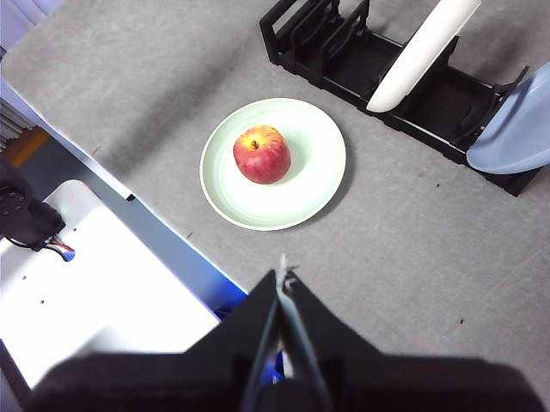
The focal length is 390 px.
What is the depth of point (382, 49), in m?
0.582
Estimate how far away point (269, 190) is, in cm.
52.9
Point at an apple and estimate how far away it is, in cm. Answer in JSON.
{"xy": [260, 149], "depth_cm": 47.7}
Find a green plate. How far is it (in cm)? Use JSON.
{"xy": [279, 205], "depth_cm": 51.7}
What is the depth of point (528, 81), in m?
0.490
